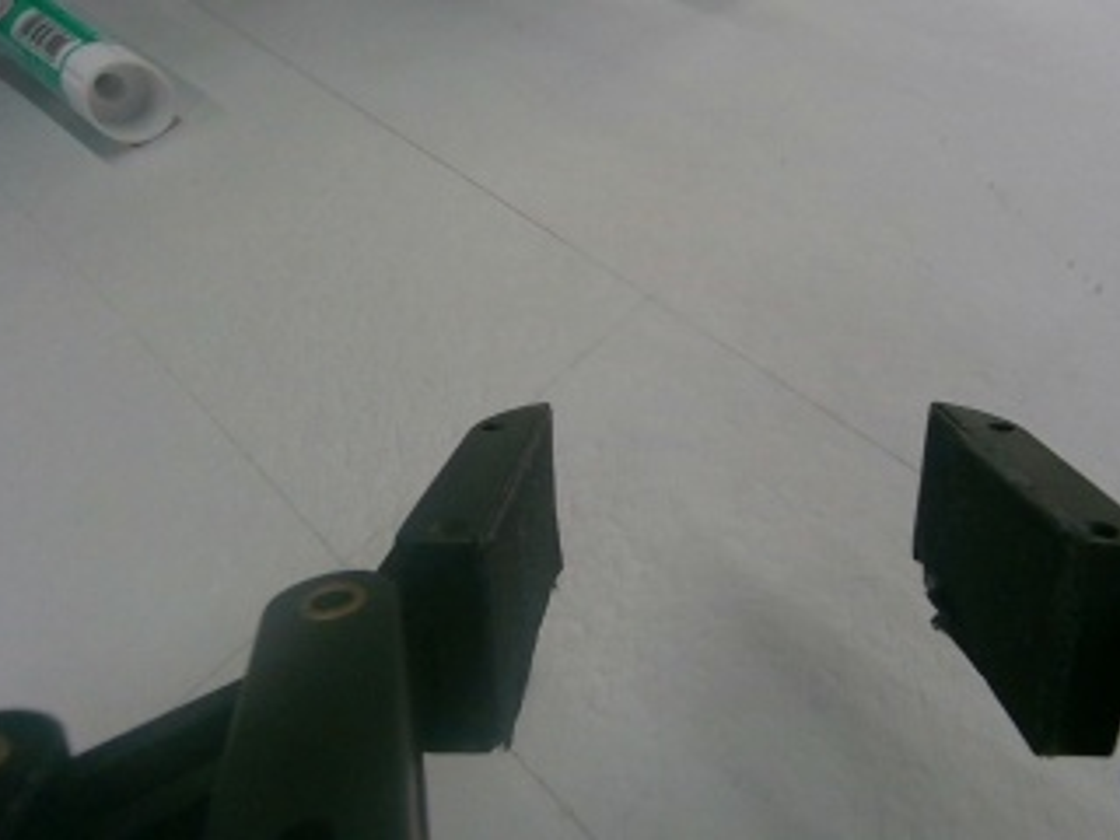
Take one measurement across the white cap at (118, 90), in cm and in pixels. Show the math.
Real size ≈ 2.4 cm
Edges: (91, 124), (143, 62)
Apparent size = √((143 - 91)² + (124 - 62)²) = 81 px
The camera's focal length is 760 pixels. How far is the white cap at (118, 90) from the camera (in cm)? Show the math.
Depth = focal length × real size / apparent size = 760 × 2.4 / 81 = 22.5 cm
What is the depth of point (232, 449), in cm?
17.2
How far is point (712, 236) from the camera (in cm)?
19.9
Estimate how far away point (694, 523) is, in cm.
15.5
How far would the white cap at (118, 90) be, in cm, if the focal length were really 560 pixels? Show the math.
Depth = focal length × real size / apparent size = 560 × 2.4 / 81 = 16.6 cm
